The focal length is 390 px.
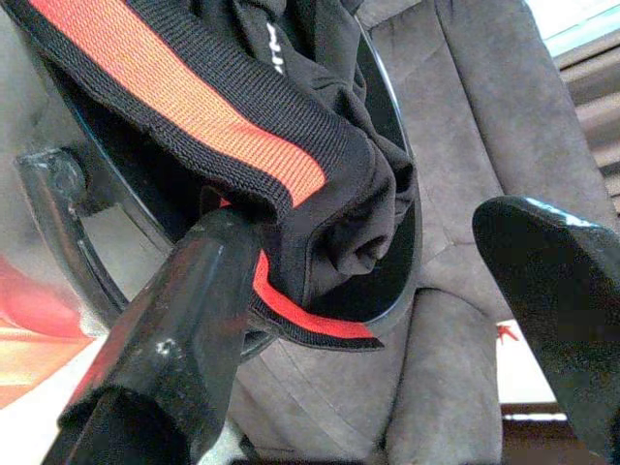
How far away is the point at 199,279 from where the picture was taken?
6.5 centimetres

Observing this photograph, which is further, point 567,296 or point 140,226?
point 140,226

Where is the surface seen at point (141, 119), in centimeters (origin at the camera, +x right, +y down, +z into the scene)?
(-3.9, -2.5, 9.0)

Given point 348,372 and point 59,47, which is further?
point 348,372

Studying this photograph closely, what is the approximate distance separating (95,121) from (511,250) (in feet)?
0.342

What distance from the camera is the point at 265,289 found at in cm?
11.8

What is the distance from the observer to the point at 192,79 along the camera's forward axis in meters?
0.098

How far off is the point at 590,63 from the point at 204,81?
115.1 cm

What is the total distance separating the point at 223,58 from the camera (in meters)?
0.101

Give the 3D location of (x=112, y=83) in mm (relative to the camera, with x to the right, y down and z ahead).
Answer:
(-49, -36, 97)

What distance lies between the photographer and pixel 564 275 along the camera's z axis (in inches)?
2.88

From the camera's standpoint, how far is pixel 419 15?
870 millimetres

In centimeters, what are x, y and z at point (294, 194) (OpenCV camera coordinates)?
(-0.4, -0.9, 10.3)

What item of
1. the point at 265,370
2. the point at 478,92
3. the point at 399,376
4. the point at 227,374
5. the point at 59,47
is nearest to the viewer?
the point at 227,374

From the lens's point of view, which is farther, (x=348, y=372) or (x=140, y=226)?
(x=348, y=372)

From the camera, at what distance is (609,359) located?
2.51 inches

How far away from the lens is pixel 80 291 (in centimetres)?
11.1

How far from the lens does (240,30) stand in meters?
0.128

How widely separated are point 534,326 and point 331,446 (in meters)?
0.677

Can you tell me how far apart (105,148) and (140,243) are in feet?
0.090

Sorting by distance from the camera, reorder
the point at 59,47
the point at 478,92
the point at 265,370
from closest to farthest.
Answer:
the point at 59,47 < the point at 265,370 < the point at 478,92

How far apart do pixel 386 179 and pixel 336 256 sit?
45 mm

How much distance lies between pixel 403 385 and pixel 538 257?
75.0 cm
